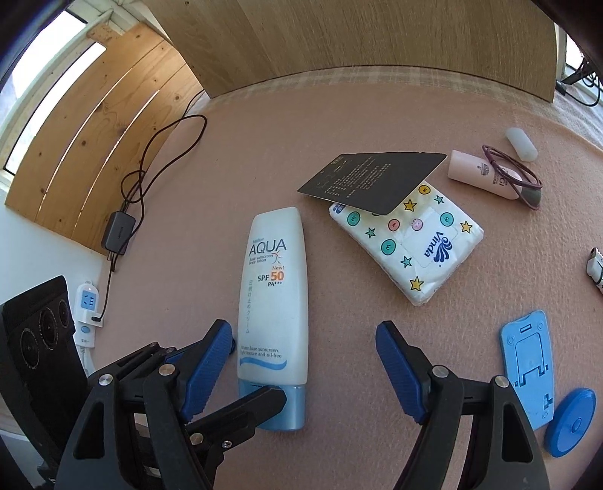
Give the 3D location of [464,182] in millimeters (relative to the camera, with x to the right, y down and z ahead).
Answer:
(108, -53, 121)

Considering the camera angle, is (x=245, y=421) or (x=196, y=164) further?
(x=196, y=164)

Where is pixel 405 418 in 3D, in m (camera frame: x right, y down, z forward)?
(0.060, 0.090, 0.103)

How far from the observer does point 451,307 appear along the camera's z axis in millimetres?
112

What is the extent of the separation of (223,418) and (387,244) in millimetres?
115

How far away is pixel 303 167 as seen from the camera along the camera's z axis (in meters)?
0.19

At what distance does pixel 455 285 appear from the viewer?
11.4cm

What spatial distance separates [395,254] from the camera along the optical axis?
4.28 inches

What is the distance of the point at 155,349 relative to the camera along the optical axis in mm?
149

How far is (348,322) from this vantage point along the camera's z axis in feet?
0.45

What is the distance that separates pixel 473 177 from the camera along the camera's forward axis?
113mm

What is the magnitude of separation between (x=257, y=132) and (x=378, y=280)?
0.21 m

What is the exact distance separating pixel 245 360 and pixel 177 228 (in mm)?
190

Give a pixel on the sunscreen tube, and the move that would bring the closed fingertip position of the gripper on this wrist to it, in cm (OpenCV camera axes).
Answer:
[273,301], offset (-1.8, -1.4, 0.2)

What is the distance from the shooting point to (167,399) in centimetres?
5.7

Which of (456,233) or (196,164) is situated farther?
(196,164)

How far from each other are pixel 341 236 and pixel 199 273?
135 mm

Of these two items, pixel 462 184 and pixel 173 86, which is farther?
pixel 173 86
